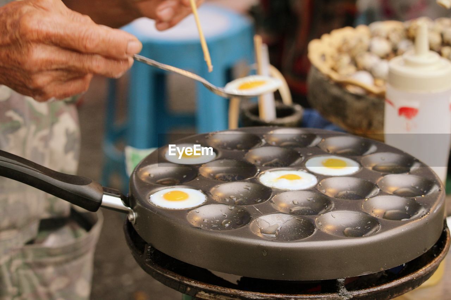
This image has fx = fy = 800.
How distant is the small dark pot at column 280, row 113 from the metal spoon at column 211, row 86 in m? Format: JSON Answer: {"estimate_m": 0.131}
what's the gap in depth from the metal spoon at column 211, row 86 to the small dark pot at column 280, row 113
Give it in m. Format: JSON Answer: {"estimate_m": 0.117}
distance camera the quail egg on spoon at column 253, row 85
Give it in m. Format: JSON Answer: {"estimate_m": 0.627}
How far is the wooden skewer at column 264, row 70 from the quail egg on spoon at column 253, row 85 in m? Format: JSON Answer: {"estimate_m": 0.042}
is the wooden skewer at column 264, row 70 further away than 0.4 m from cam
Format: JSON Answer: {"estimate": true}
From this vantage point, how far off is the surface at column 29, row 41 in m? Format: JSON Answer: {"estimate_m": 0.496}
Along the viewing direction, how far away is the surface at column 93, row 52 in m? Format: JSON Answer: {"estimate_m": 0.503}
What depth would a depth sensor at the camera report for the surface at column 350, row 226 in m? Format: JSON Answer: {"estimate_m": 0.473}
